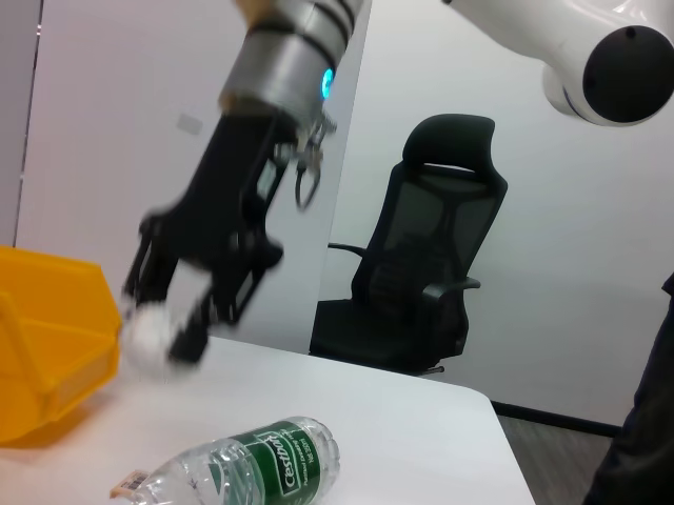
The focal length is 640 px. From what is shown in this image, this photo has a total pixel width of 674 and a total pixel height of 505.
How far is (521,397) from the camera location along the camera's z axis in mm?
2769

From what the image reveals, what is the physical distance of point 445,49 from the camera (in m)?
2.51

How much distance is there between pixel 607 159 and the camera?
255.4 centimetres

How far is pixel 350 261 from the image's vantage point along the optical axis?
8.943 feet

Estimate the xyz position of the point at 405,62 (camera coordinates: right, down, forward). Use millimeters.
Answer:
(299, -758, 2524)

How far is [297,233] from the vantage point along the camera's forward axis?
840 millimetres

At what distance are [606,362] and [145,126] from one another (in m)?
2.44

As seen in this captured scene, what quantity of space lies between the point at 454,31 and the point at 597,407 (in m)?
1.68

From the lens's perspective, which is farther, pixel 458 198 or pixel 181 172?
pixel 458 198

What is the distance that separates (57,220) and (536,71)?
7.043 feet

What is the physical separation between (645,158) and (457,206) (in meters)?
0.85

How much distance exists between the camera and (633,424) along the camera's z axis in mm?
1270

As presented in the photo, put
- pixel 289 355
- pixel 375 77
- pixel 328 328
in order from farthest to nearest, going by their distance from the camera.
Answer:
pixel 375 77 → pixel 328 328 → pixel 289 355

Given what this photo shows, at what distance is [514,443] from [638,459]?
136.7 centimetres

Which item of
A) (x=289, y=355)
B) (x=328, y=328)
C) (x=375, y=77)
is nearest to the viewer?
(x=289, y=355)

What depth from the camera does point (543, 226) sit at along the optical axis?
8.574 ft

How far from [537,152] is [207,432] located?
228.8 centimetres

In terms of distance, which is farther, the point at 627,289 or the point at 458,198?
the point at 627,289

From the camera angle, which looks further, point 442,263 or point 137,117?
point 442,263

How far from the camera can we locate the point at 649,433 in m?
1.24

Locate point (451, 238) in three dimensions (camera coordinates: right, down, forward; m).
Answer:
(0.433, -0.062, 2.288)

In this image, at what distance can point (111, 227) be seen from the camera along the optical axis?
32.77 inches

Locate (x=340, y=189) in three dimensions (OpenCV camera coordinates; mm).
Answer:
(45, -271, 2634)
